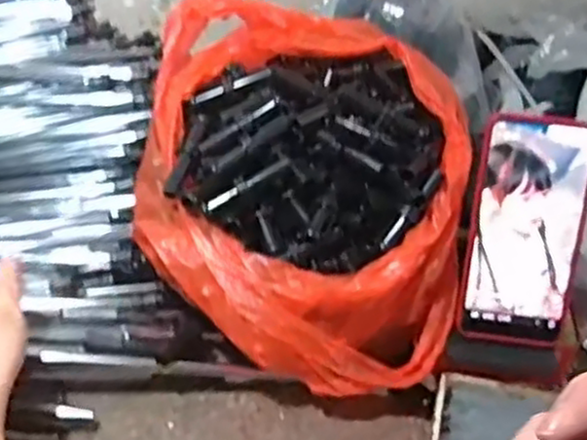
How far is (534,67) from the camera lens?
2.520ft

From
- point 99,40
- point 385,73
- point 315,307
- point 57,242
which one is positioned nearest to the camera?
point 315,307

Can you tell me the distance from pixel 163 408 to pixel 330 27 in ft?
1.066

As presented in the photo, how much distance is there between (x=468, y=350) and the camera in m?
0.551

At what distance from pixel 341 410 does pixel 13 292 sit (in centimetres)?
25.4

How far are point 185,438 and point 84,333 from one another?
0.108 m

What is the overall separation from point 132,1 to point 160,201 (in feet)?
0.952

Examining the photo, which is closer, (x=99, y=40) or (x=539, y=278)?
(x=539, y=278)

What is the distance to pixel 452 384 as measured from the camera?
0.537 metres

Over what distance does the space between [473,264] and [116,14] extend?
1.501ft

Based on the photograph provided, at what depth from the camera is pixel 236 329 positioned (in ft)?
1.708

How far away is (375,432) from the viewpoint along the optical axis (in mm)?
552

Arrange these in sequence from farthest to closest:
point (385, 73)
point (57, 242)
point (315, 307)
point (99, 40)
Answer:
point (99, 40) → point (57, 242) → point (385, 73) → point (315, 307)

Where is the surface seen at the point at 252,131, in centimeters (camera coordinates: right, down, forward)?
(-3.0, -6.6, 54.8)

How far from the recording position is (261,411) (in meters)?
0.563

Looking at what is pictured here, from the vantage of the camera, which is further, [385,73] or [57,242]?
[57,242]

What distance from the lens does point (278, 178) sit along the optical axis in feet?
1.830

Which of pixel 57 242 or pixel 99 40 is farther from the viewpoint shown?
pixel 99 40

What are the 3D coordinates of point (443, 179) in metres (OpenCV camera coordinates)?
(0.111, -0.030, 0.537)

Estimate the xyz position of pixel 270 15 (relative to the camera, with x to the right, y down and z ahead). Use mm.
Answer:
(-19, -167, 598)

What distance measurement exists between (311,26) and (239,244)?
191mm

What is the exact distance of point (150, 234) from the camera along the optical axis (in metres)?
0.543

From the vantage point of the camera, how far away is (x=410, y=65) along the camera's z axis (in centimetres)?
56.3
